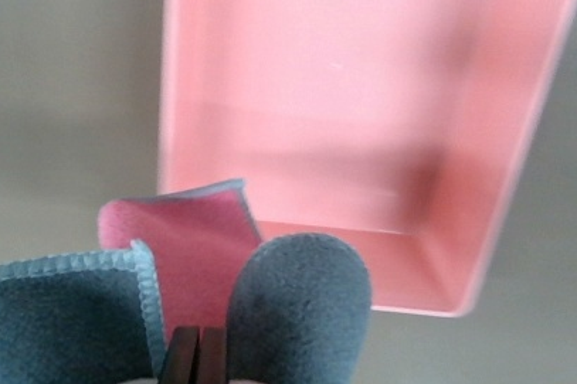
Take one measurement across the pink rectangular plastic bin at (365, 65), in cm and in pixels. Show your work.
Real size ≈ 24.3 cm
Edges: (165, 44), (547, 85)
Apparent size = √((547 - 165)² + (85 - 44)²) = 384 px
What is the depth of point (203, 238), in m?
0.24
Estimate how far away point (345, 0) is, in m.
0.43
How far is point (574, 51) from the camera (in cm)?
43.7
